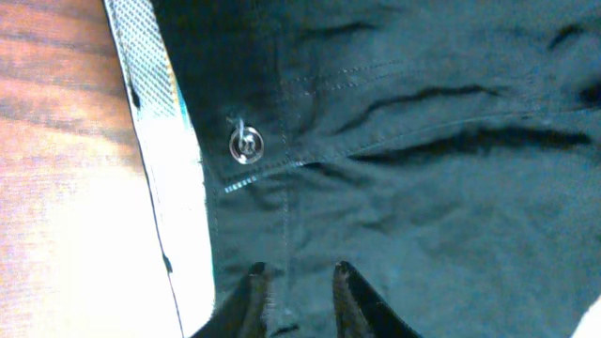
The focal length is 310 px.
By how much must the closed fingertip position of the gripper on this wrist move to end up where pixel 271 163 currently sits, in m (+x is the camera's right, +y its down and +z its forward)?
(-0.014, -0.037, 0.052)

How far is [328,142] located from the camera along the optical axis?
0.510ft

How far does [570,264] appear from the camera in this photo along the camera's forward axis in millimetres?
242

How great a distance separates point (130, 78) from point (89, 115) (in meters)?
0.02

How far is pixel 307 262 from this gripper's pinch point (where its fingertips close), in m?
0.07

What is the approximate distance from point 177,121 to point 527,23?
0.21 meters

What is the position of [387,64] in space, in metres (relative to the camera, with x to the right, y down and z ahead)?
(0.044, -0.055, 0.159)

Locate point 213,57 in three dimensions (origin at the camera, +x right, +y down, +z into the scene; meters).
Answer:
(-0.039, -0.048, 0.131)

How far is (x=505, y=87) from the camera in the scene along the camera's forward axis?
0.613ft

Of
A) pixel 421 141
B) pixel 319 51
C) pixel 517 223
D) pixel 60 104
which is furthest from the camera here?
pixel 517 223

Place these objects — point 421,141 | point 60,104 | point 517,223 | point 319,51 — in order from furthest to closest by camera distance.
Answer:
point 517,223, point 421,141, point 319,51, point 60,104

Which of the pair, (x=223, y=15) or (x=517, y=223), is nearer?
(x=223, y=15)

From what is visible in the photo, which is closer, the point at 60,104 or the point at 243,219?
the point at 60,104

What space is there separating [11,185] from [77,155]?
0.03m

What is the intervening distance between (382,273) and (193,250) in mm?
112

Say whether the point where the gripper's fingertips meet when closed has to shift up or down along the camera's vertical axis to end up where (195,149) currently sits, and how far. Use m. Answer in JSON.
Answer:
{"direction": "up", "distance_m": 0.043}

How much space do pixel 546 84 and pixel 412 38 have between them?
0.10 m

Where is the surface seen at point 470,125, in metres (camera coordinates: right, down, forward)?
(0.101, -0.027, 0.185)

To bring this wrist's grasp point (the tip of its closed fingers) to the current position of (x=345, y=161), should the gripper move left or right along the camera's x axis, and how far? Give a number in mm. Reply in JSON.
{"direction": "right", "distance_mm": 23}

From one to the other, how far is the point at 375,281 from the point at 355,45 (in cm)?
13.6

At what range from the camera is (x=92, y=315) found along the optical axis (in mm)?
143

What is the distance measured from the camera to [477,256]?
211 millimetres

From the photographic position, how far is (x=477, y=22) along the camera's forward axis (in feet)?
0.56

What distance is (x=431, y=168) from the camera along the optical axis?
7.06 inches

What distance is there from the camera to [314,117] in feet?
0.49

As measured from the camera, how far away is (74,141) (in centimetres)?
12.2
